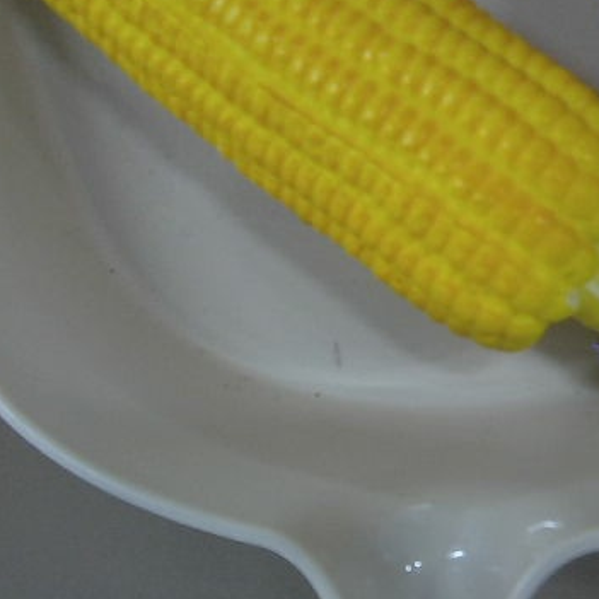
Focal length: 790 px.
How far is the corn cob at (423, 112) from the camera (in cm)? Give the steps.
Actual size: about 4.9 cm
Opposite edges: (330, 237), (492, 20)
Size in the image = sqrt((492 - 330)^2 + (237 - 20)^2) = 271 px
Distance = focal length * actual size / size in the image = 790 * 4.9 / 271 = 14.3 cm
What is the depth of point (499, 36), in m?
0.141
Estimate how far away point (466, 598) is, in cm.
13.4
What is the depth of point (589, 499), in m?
0.133
